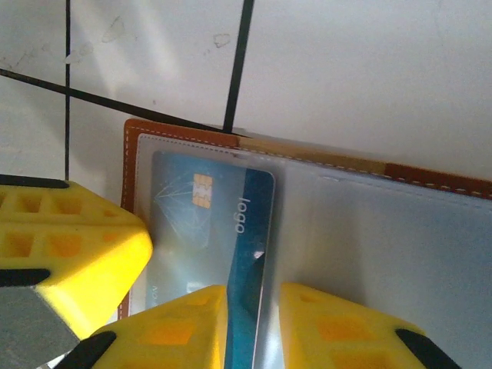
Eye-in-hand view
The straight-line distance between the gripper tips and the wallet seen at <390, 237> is 1.8 in.
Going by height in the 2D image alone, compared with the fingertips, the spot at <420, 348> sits lower.
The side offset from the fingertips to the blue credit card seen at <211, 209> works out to 0.5 in to the left.
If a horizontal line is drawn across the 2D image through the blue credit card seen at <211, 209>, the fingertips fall below it.
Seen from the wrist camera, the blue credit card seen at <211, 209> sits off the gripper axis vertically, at 0.8 in up.
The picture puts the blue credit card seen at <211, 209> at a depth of 4.0 in.
